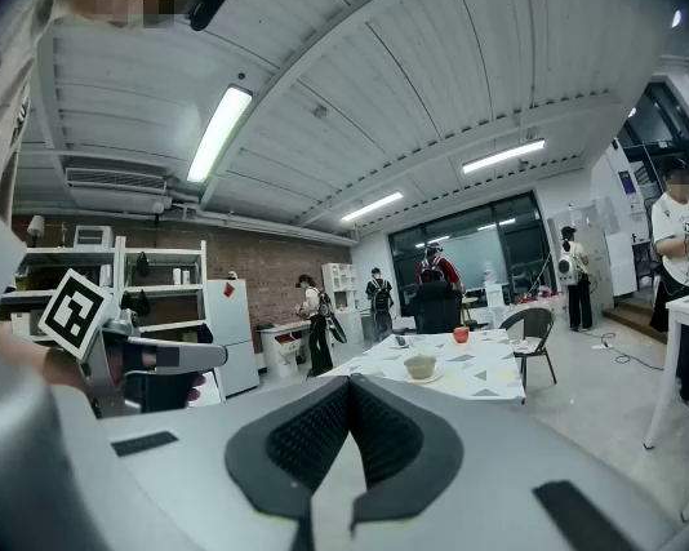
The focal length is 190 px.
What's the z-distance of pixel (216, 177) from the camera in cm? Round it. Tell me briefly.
200 cm or so.
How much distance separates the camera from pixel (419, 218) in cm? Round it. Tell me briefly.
It's 435 cm away.
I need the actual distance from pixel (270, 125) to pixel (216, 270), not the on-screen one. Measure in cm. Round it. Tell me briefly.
Best guess: 225 cm.
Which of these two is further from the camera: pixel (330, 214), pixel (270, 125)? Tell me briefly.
Probably pixel (330, 214).
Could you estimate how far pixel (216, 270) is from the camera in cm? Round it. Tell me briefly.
The camera is 282 cm from pixel (216, 270).
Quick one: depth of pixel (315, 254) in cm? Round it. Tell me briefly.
Its depth is about 449 cm.
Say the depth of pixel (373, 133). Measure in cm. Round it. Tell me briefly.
Around 205 cm.
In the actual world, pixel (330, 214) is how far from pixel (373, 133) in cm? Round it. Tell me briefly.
Just about 225 cm.
